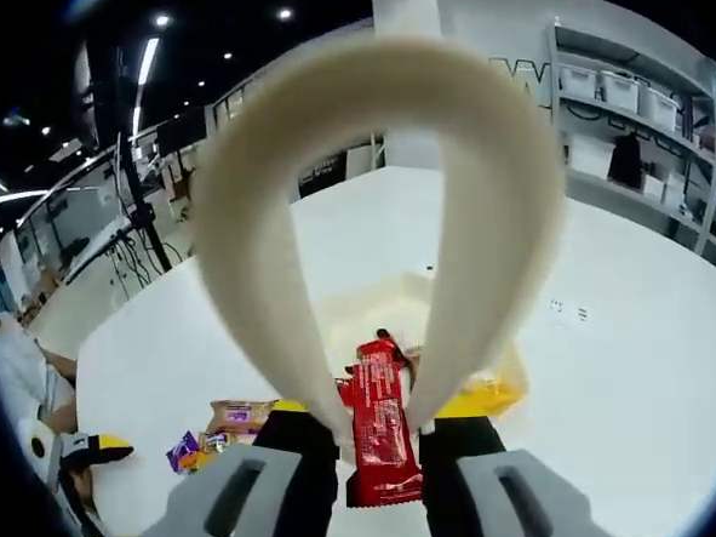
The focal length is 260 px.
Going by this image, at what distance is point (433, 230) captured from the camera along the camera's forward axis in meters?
0.456

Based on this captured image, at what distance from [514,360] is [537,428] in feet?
0.231

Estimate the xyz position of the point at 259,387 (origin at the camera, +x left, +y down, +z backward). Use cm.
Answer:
(10.1, 11.9, -22.5)

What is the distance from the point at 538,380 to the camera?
186 millimetres

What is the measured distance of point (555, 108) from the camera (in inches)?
50.06

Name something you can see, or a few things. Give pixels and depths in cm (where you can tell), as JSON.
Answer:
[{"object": "cream tray", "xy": [367, 310], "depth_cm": 28.9}, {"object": "red snack bar", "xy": [379, 438]}]

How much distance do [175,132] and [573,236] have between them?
305.2cm

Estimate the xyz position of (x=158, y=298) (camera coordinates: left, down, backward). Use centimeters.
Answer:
(38.5, 5.6, -37.7)

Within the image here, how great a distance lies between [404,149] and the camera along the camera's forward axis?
2.752 metres

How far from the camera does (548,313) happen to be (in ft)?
0.827

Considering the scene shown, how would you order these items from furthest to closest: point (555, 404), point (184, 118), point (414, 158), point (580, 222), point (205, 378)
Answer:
point (414, 158) → point (184, 118) → point (580, 222) → point (205, 378) → point (555, 404)

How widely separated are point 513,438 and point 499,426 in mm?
18

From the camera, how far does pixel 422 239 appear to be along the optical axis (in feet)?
1.424

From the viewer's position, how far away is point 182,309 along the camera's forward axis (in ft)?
1.119

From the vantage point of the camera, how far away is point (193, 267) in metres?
0.458

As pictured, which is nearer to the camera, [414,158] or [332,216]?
[332,216]

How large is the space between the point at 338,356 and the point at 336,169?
226.4cm

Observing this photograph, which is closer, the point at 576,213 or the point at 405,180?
the point at 576,213
